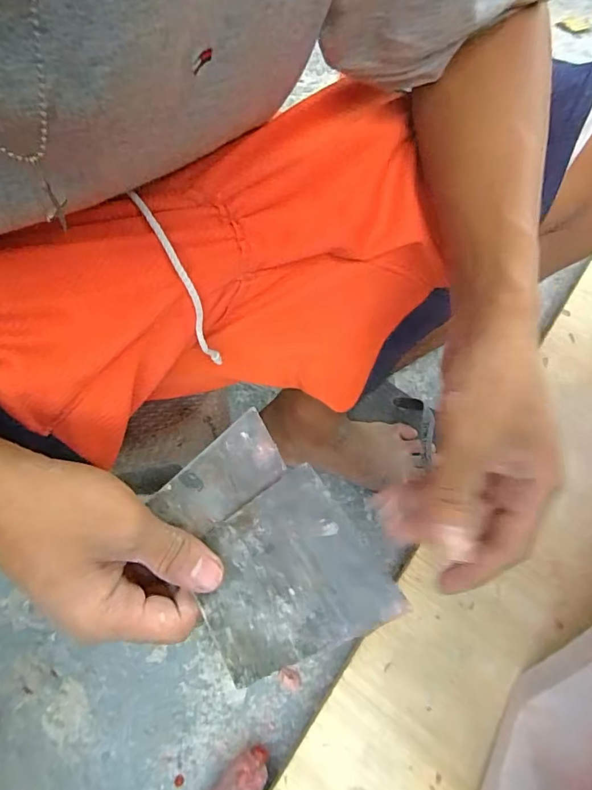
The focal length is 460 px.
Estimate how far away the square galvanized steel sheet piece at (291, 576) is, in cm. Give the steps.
Opposite edges: (210, 635), (369, 543)
Physical size ≈ 10.4 cm
Size in pixels = √((369 - 210)² + (635 - 543)²) = 184 px
Depth = focal length × physical size / size in pixels = 460 × 10.4 / 184 = 26.0 cm
